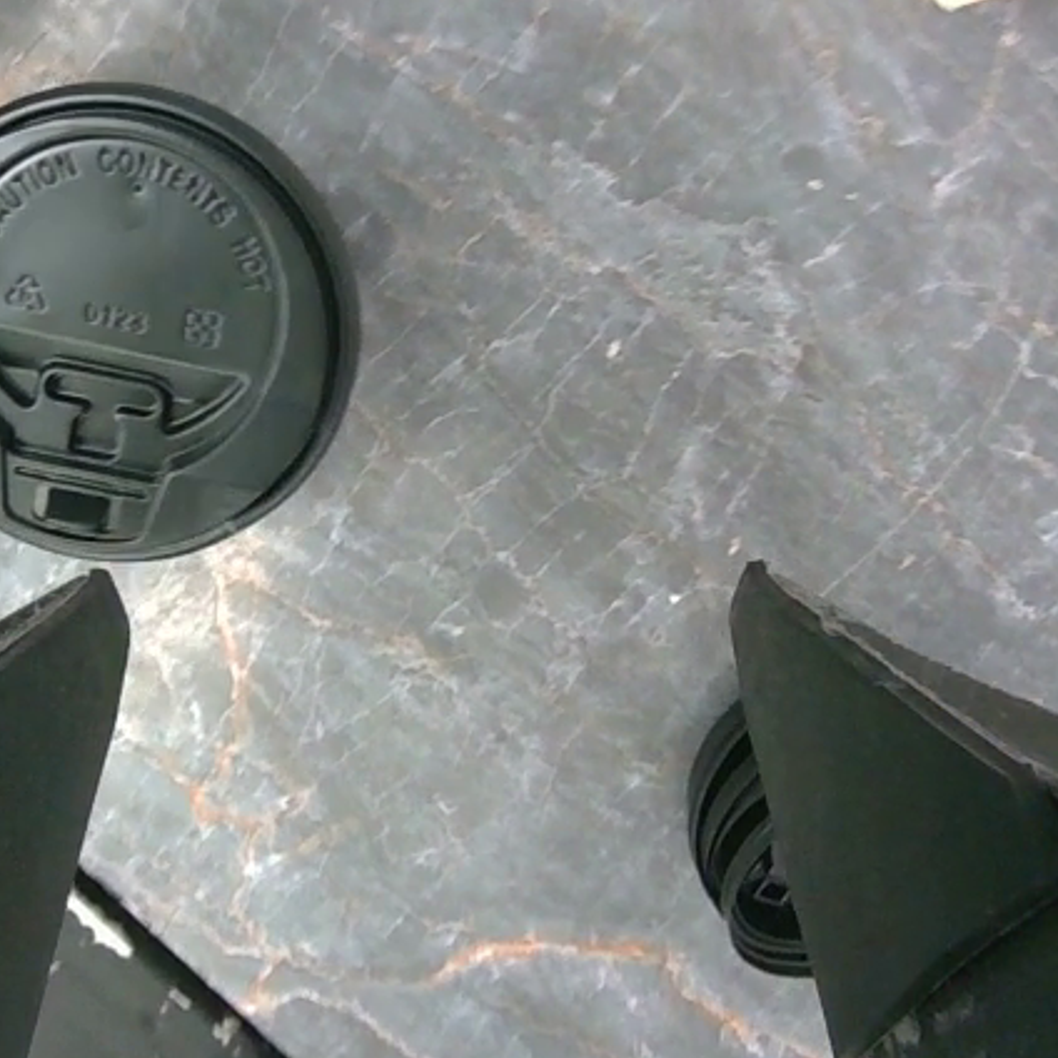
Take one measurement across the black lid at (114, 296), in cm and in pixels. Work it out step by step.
Actual span ≈ 8.8 cm
Opposite edges: (114, 86), (114, 560)
Apparent span = 560 − 86 = 474 px
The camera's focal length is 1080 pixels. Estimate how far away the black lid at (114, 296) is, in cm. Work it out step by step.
Depth = focal length × actual span ÷ apparent span = 1080 × 8.8 ÷ 474 = 20.1 cm
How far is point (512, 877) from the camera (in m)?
0.35
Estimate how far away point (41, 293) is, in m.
0.19
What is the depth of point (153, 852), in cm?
33.4
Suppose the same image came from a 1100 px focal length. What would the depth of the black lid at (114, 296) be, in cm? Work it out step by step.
Depth = focal length × actual span ÷ apparent span = 1100 × 8.8 ÷ 474 = 20.4 cm
